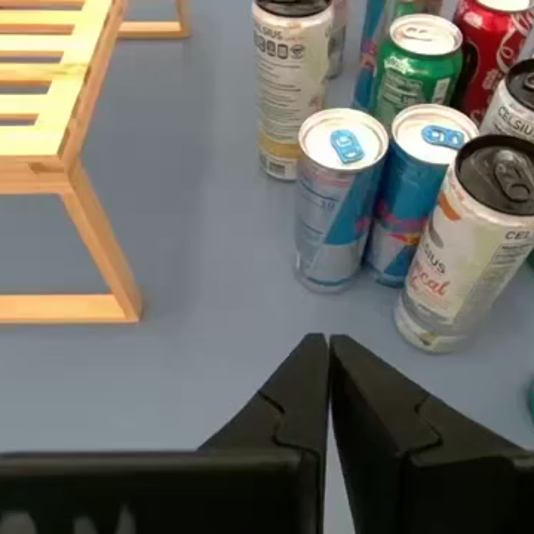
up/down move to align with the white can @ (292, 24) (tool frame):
4 in up
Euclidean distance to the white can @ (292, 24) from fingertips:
11 in
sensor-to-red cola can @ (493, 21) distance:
15 in
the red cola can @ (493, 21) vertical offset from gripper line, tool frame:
5 in up
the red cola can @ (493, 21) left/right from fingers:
6 in right
